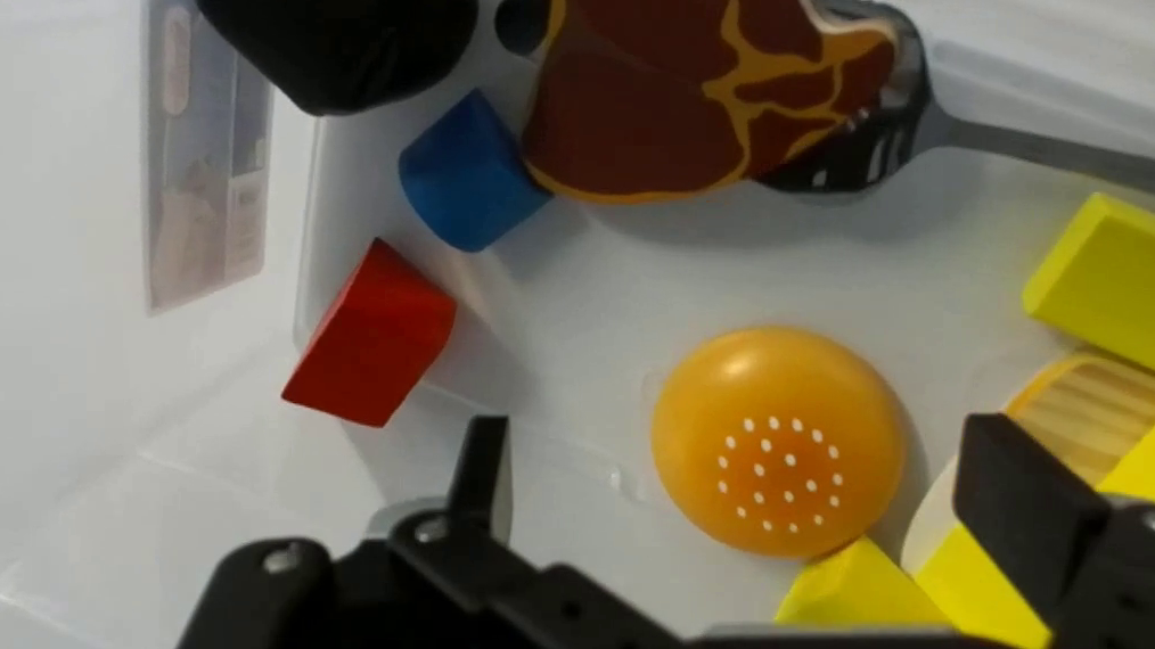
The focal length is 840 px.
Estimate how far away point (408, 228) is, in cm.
25.5
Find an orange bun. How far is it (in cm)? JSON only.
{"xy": [777, 445], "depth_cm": 22.6}
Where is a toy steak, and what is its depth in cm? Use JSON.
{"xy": [671, 75], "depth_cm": 18.8}
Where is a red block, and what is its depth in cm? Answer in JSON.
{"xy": [374, 334], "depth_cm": 23.1}
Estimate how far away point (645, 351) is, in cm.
25.1
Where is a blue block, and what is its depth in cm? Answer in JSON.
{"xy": [472, 173], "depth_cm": 21.9}
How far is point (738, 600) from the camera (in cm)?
28.0
